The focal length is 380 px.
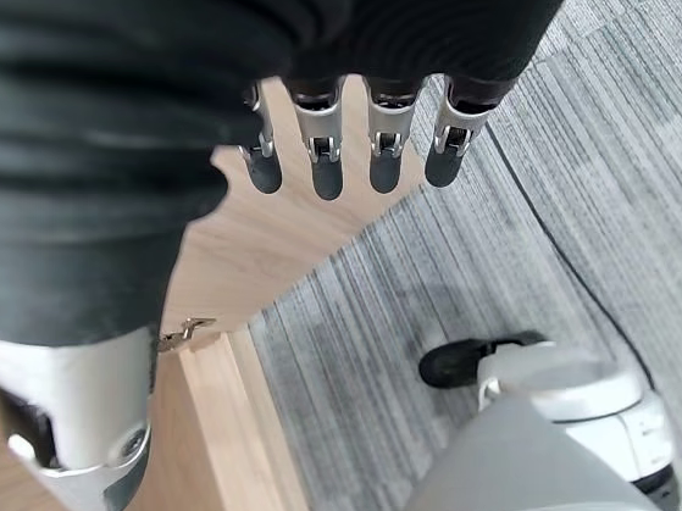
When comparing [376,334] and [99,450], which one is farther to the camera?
[376,334]

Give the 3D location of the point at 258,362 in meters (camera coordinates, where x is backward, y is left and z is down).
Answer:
(-0.691, 0.154, 0.199)

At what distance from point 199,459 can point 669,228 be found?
31.02 inches

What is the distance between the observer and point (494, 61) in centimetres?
8.3

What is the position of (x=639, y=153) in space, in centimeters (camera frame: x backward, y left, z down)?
(-56.5, -41.1, -14.1)

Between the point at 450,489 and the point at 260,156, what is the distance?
0.579 feet

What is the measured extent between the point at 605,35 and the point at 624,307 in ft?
1.304

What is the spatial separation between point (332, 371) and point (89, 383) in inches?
24.43

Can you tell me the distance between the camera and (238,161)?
314 mm

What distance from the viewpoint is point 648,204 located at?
55.2cm

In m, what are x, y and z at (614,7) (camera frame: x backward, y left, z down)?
(-0.604, -0.401, -0.365)

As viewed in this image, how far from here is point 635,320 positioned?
0.537 metres

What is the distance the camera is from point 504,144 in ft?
2.030

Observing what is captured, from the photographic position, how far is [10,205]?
0.042m

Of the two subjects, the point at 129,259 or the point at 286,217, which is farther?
the point at 286,217

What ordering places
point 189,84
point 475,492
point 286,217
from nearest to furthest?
point 189,84
point 475,492
point 286,217

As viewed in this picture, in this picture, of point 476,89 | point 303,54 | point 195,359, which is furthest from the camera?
point 195,359

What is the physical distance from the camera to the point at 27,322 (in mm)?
50

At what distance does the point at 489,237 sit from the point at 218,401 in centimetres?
52.1

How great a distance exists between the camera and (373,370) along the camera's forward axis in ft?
2.073

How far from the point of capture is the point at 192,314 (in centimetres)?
51.8

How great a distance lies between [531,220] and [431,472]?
1.560ft

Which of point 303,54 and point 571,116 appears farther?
point 571,116
